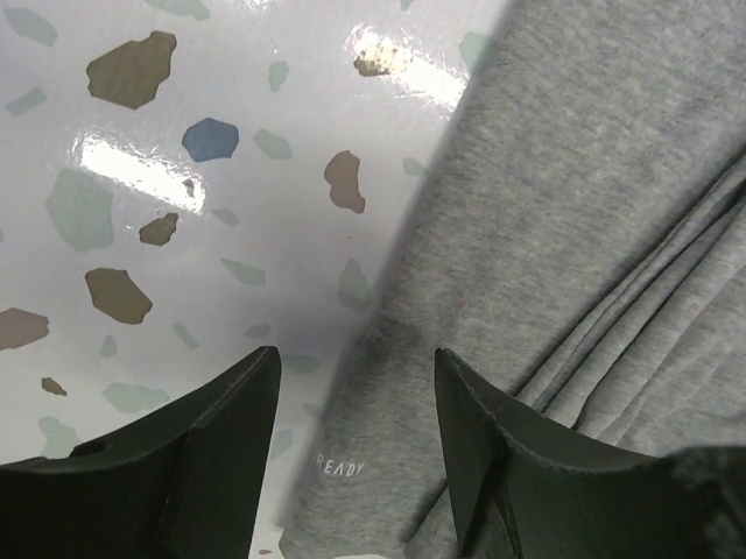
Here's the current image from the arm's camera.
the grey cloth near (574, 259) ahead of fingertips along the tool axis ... 3.1 centimetres
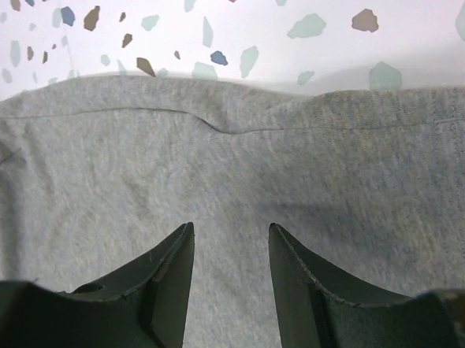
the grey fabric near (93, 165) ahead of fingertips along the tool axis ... 8.6 centimetres
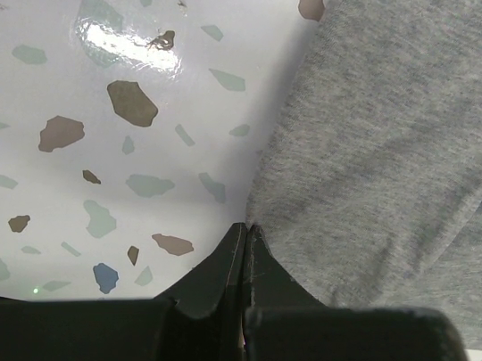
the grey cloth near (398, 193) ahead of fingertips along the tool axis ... 2.1 centimetres
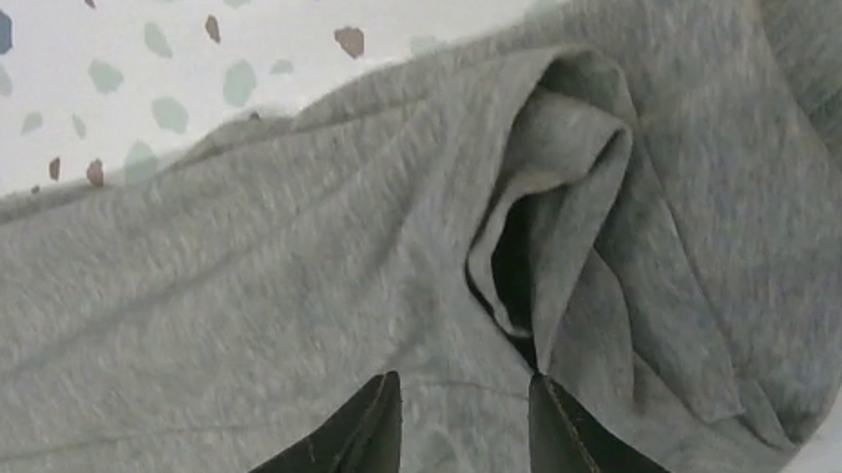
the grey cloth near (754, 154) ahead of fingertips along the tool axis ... 5.8 centimetres
